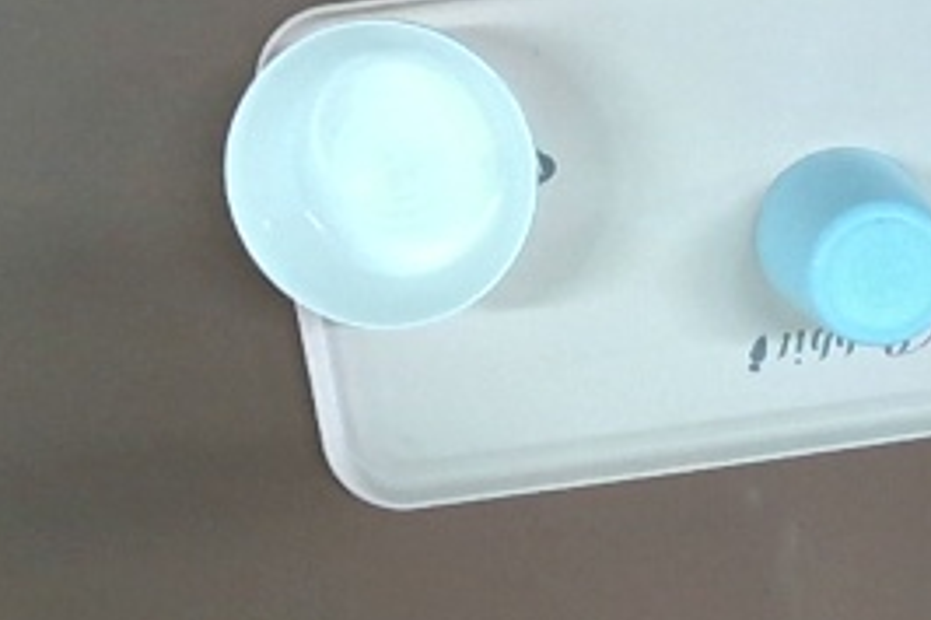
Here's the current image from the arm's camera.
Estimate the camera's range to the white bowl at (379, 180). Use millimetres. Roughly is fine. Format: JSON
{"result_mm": 562}
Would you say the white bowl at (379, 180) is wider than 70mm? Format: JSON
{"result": true}
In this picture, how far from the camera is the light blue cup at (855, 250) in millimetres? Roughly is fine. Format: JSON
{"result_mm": 499}
